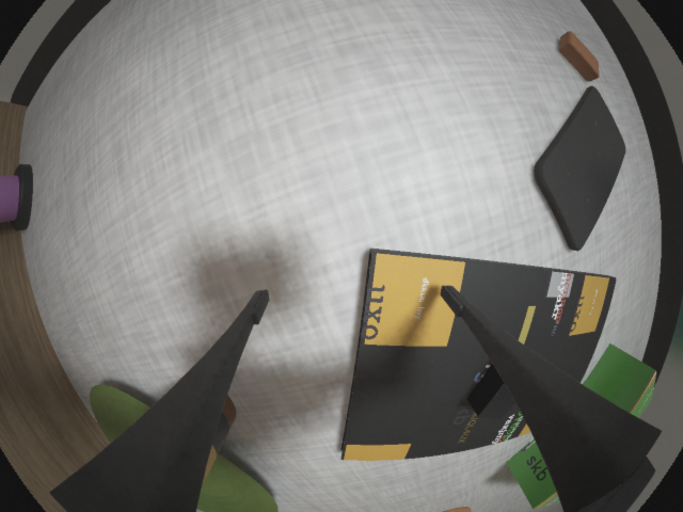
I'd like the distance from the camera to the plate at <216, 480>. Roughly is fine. 0.16m
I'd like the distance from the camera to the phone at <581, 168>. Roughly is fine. 0.10m
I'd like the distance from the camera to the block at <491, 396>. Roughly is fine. 0.10m
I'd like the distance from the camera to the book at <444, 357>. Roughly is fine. 0.12m
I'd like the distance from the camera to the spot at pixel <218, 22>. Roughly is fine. 0.10m
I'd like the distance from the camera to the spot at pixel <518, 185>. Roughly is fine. 0.11m
